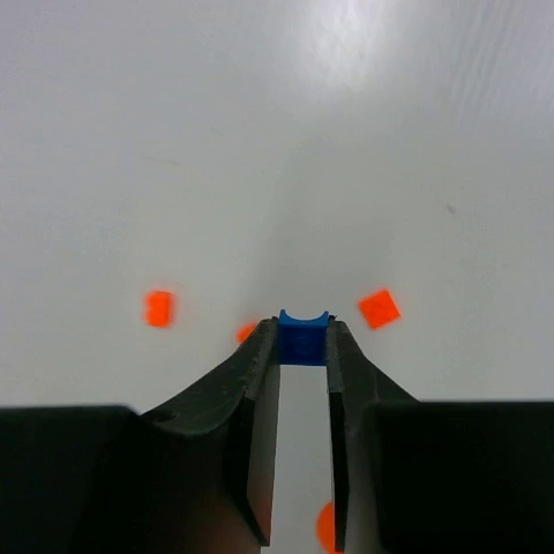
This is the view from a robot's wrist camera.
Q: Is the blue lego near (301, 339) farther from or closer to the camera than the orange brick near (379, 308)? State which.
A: closer
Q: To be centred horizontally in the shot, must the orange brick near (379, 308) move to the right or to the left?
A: left
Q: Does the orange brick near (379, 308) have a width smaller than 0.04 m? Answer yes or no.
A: yes
